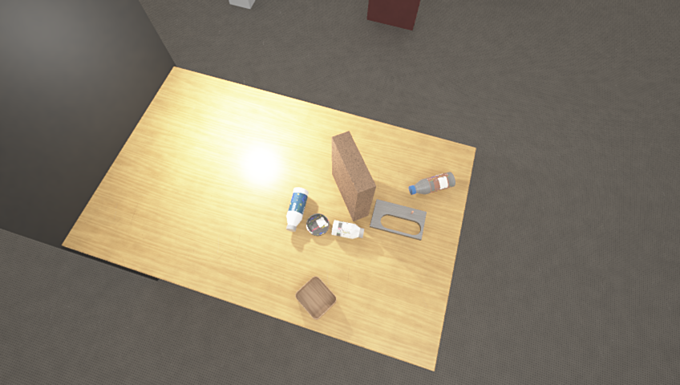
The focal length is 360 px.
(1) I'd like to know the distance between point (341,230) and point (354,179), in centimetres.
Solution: 21.6
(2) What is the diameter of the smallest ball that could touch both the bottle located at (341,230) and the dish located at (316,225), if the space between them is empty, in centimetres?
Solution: 1.3
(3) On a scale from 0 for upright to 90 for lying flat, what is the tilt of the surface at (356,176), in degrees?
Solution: 89
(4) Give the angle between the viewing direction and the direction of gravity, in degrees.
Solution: 23
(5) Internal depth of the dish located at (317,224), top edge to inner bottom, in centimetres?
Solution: 1.4
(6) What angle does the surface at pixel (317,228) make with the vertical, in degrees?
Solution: 90
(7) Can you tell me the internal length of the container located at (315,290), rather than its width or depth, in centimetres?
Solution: 9.4
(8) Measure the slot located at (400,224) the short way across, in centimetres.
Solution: 4.8
